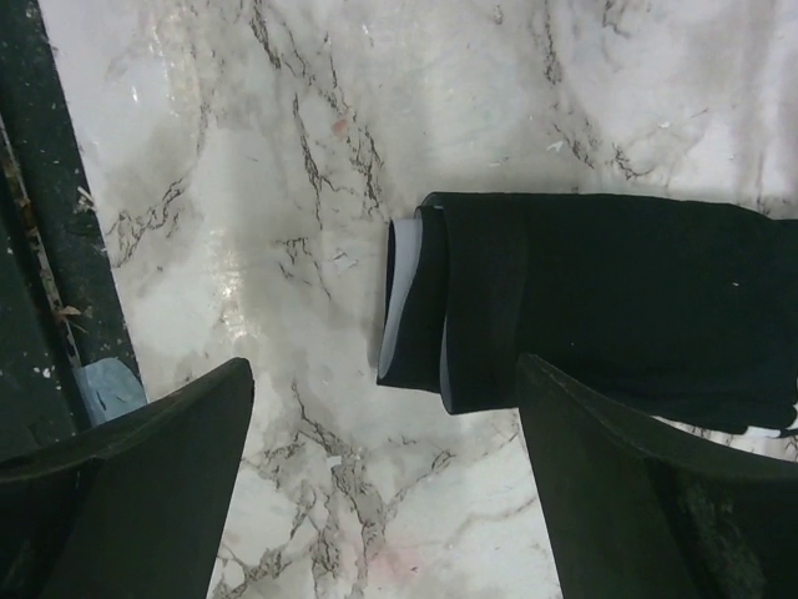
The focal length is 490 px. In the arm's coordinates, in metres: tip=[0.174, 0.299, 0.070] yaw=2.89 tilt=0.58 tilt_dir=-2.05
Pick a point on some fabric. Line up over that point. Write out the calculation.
Fabric: at (657, 300)
Going straight down, the gripper lands at: (367, 308)
Gap right in the picture ≈ 0.113 m
Gap up in the picture ≈ 0.005 m
Picture right, in the arm's axes = (cos(yaw), sin(yaw)) = (cos(2.89), sin(2.89)) = (-0.969, 0.249)
Picture up, in the arm's axes = (-sin(yaw), cos(yaw)) = (-0.249, -0.969)
Move = gap right * picture right + gap up * picture up = 0.113 * (-0.969, 0.249) + 0.005 * (-0.249, -0.969) = (-0.111, 0.023) m
Target = tip + move = (0.174, 0.299) + (-0.111, 0.023) = (0.063, 0.322) m
Length of the move = sqrt((-0.111)^2 + 0.023^2) = 0.113 m
Lined up before the move (within 0.02 m)? 0.113 >= 0.02, so no
